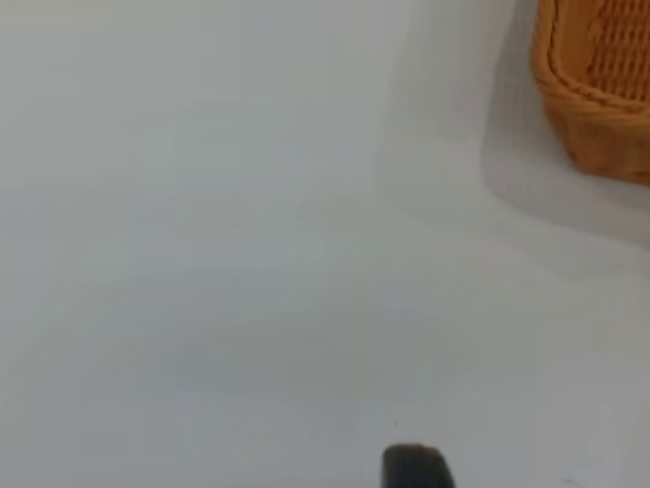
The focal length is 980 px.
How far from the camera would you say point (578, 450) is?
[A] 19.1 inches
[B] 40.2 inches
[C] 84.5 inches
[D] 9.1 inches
[A]
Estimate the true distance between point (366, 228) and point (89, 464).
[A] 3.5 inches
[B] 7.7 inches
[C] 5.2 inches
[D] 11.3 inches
[B]
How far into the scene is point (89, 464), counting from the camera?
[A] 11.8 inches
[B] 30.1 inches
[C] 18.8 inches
[C]
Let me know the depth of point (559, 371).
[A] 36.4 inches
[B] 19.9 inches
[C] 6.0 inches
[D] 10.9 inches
[B]
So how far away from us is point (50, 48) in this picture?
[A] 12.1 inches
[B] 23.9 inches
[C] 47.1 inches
[B]
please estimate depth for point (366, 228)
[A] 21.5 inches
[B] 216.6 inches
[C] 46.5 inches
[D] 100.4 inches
[A]
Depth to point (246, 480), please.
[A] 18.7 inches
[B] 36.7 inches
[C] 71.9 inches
[A]
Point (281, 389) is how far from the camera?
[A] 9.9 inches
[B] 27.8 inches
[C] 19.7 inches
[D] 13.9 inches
[C]
